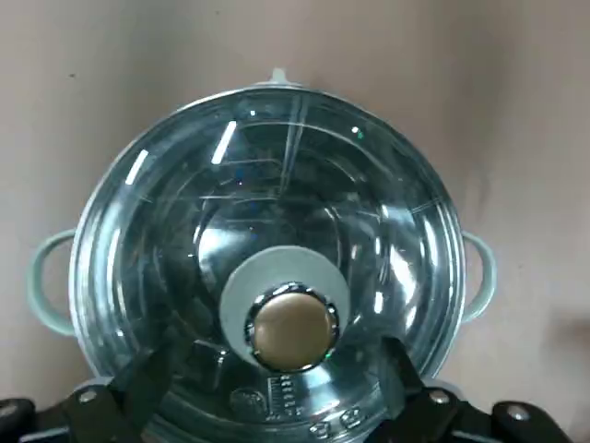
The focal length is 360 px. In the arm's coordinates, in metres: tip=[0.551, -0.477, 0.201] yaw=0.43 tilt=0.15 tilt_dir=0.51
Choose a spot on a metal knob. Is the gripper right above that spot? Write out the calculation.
Metal knob: at (291, 327)
Going straight down, the gripper lands at: (276, 337)
Gap right in the image ≈ 0.007 m
Gap up in the image ≈ 0.003 m
Image right, in the arm's axes = (cos(yaw), sin(yaw)) = (cos(0.43), sin(0.43)) = (0.909, 0.417)
Image up, in the arm's axes = (-sin(yaw), cos(yaw)) = (-0.417, 0.909)
Move = gap right × image right + gap up × image up = 0.007 × (0.909, 0.417) + 0.003 × (-0.417, 0.909) = (0.005, 0.006) m
Goal = tip + move = (0.551, -0.477) + (0.005, 0.006) = (0.556, -0.471) m
Distance to move = √(0.005² + 0.006²) = 0.008 m
Lined up (within 0.02 m)? 0.008 < 0.02, so yes
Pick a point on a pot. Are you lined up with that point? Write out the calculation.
Pot: at (273, 226)
Going straight down, the gripper lands at: (276, 337)
Gap right in the image ≈ 0.004 m
Gap up in the image ≈ 0.041 m
Image right, in the arm's axes = (cos(yaw), sin(yaw)) = (cos(0.43), sin(0.43)) = (0.909, 0.417)
Image up, in the arm's axes = (-sin(yaw), cos(yaw)) = (-0.417, 0.909)
Move = gap right × image right + gap up × image up = 0.004 × (0.909, 0.417) + 0.041 × (-0.417, 0.909) = (-0.013, 0.039) m
Goal = tip + move = (0.551, -0.477) + (-0.013, 0.039) = (0.538, -0.438) m
Distance to move = √((-0.013)² + 0.039²) = 0.041 m
Lined up (within 0.02 m)? 0.041 ≥ 0.02, so no
